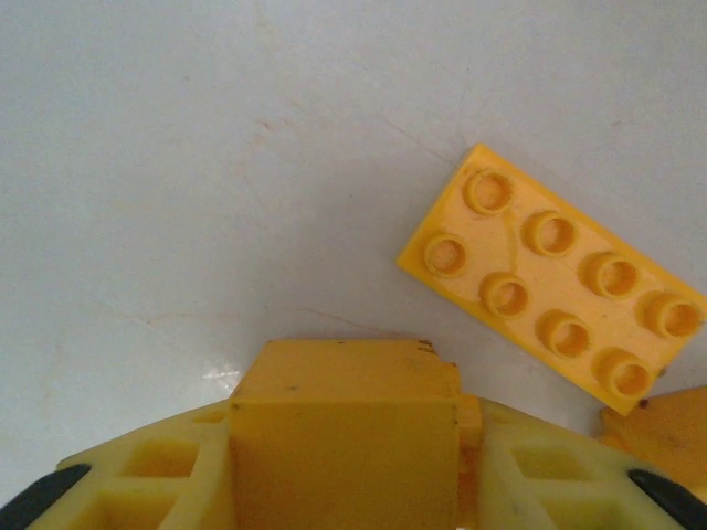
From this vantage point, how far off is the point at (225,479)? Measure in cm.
Approximately 7.0 centimetres.
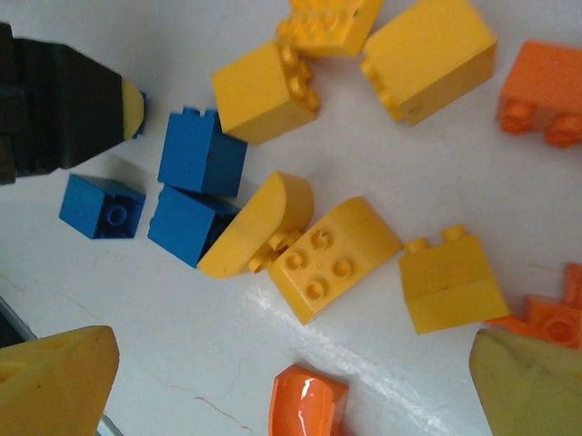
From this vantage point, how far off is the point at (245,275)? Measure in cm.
Approximately 20.2 centimetres.
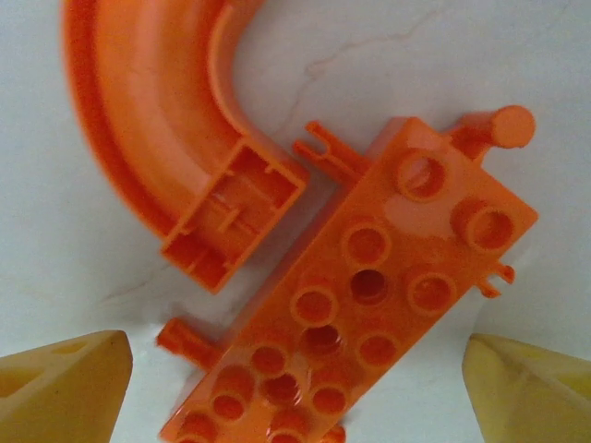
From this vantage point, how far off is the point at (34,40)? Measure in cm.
Approximately 8.4 centimetres.
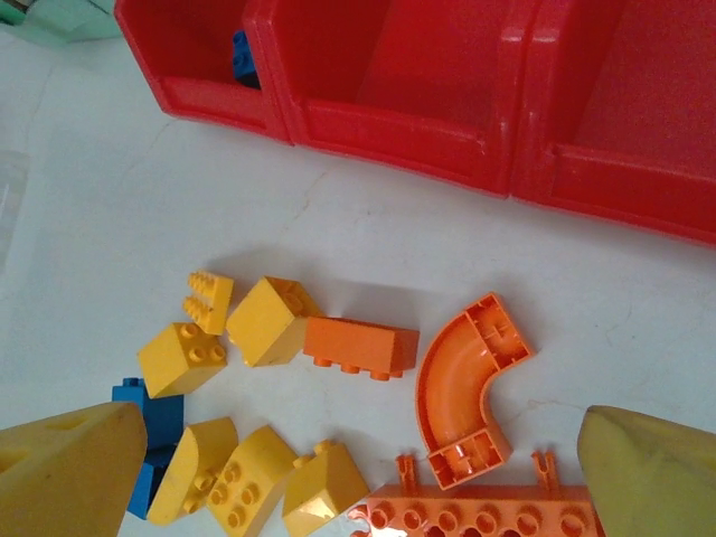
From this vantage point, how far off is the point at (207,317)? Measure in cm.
Approximately 24.1 centimetres.
